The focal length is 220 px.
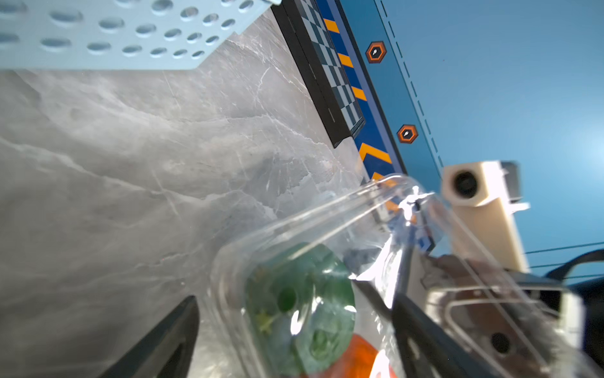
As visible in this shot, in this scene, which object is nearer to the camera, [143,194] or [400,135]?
[143,194]

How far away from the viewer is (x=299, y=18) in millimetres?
331

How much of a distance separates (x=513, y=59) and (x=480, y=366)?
1.986 feet

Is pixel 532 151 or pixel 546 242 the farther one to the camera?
pixel 546 242

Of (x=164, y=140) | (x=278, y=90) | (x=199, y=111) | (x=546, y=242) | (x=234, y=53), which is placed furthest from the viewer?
(x=546, y=242)

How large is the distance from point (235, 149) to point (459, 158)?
21.84 inches

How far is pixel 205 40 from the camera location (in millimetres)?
134

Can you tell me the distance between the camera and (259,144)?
0.209m

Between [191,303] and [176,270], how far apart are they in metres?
0.039

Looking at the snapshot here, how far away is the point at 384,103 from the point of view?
1.779 ft

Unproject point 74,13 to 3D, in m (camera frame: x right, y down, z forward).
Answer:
(-0.082, -0.060, 0.075)

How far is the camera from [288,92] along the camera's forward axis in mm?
296

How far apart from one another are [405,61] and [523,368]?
54.3 centimetres

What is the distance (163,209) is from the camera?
0.394ft

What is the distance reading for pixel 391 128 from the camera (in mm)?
554

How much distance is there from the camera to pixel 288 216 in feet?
0.705

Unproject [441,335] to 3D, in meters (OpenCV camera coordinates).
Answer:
(0.046, 0.045, 0.073)

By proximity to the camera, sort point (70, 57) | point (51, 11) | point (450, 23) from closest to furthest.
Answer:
1. point (51, 11)
2. point (70, 57)
3. point (450, 23)

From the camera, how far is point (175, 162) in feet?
0.437

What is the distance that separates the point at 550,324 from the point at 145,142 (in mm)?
239

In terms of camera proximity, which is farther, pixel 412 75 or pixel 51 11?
pixel 412 75

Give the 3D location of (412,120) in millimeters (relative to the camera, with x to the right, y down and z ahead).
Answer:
(271, -158, 532)

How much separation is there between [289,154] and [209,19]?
14.6 cm
